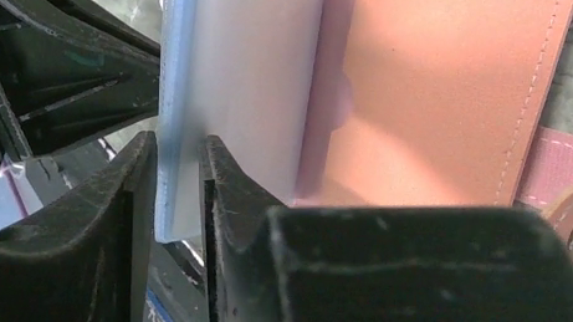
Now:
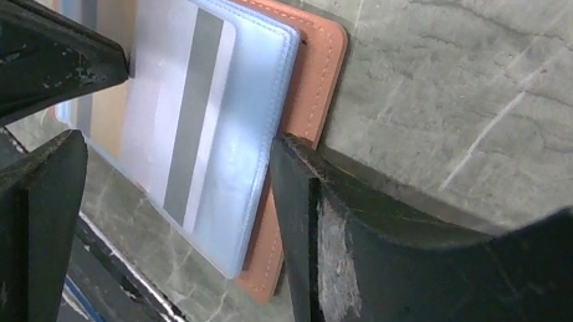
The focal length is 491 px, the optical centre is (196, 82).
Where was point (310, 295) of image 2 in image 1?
on the gripper
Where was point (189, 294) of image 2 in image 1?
hidden
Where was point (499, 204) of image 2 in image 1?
out of view
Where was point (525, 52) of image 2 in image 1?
out of view
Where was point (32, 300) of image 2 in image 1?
on the gripper
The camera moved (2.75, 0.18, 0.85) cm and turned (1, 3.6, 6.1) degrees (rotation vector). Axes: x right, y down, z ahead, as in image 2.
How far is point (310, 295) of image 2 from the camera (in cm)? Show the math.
Same point in image 1: it moves with the camera, so can't triangulate
Depth by eye ≈ 10.5 cm
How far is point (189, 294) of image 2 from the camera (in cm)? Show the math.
Same point in image 1: hidden, so can't triangulate
Depth by eye ≈ 21.6 cm
